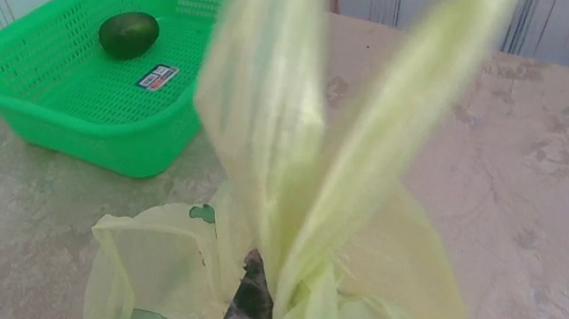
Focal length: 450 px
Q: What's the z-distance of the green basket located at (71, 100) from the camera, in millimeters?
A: 559 millimeters
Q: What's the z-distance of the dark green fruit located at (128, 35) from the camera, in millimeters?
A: 594 millimeters
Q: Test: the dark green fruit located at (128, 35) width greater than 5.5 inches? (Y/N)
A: N
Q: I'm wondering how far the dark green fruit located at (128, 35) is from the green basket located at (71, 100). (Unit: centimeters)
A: 11.1 centimeters
